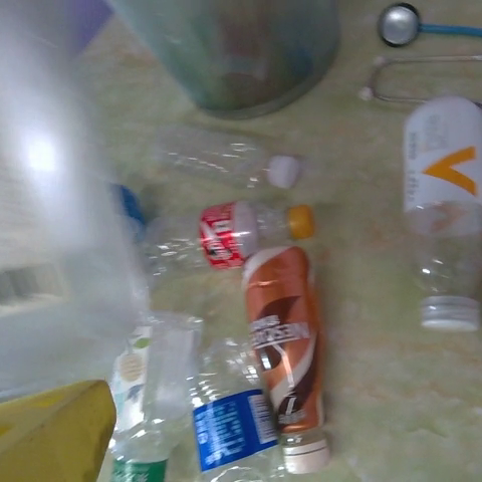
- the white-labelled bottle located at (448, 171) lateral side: right
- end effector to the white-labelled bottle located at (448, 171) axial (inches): 8.5
